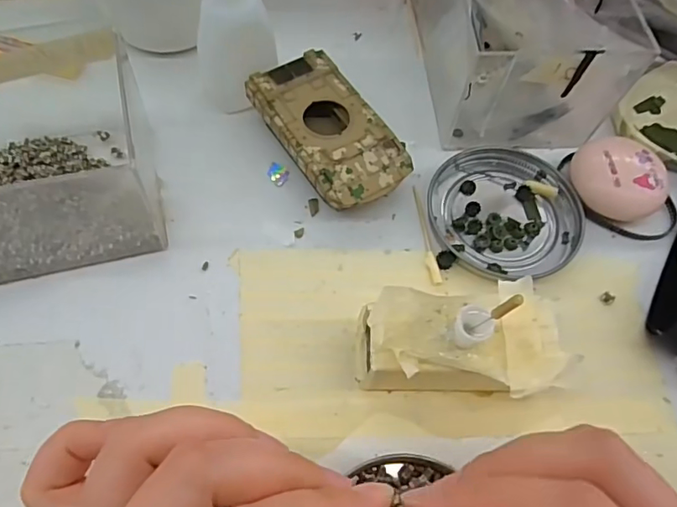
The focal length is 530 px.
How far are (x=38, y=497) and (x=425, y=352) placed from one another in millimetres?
140

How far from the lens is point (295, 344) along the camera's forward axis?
0.815 ft

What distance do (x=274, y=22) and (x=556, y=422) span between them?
283mm

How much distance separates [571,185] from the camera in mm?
287

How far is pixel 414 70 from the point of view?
0.335m

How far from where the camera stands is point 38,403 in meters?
0.229

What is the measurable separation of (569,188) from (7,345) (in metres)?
0.289

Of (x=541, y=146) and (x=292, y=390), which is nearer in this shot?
(x=292, y=390)

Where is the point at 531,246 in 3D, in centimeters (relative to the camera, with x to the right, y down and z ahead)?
(10.0, -0.3, 27.9)

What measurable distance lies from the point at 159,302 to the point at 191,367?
37mm

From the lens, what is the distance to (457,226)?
282 millimetres

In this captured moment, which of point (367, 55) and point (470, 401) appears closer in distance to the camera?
point (470, 401)

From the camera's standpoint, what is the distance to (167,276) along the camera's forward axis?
26.0 cm

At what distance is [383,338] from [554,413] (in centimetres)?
9.2

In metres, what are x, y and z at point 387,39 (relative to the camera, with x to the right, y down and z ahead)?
(0.032, -0.139, 0.347)

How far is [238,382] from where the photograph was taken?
0.787ft

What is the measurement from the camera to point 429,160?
302 mm

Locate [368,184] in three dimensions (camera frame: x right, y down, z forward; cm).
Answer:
(1.5, -3.5, 26.8)

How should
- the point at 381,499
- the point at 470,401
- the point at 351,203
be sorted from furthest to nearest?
the point at 351,203
the point at 470,401
the point at 381,499

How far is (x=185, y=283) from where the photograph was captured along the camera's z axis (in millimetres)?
258

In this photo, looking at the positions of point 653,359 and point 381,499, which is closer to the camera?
point 381,499

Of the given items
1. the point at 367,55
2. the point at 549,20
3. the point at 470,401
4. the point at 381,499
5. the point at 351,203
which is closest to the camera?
the point at 381,499
